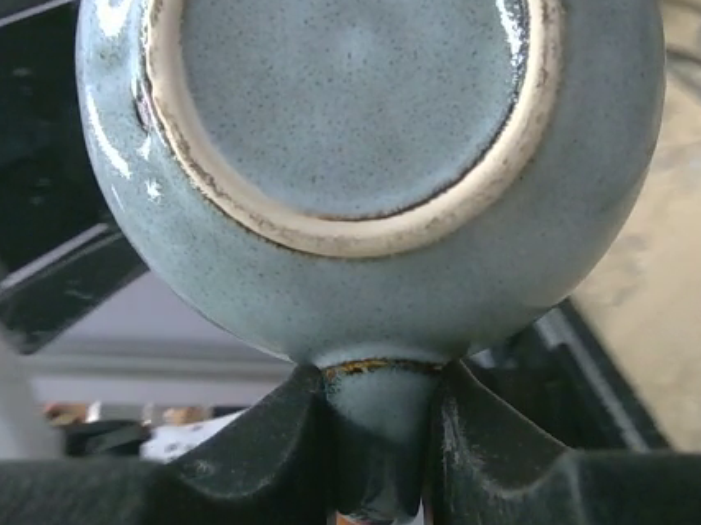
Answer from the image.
Which is closer to the camera if you compare the point at column 404, row 430 and the point at column 596, row 437? Reply in plain English.

The nearer to the camera, of the point at column 404, row 430 and the point at column 596, row 437, is the point at column 404, row 430.

Which is closer to the camera if you compare the point at column 637, row 220 and the point at column 580, row 50? Reply in plain English.

The nearer to the camera, of the point at column 637, row 220 and the point at column 580, row 50, is the point at column 580, row 50.

Which is closer to the camera if you compare the point at column 695, row 135 and the point at column 422, row 425? Reply in plain English.

The nearer to the camera, of the point at column 695, row 135 and the point at column 422, row 425, is the point at column 422, row 425.

What is the distance between the camera and the point at column 430, row 202? Reply in plain English.

Along the camera's viewing axis, the point at column 430, row 202 is 0.094 meters out.

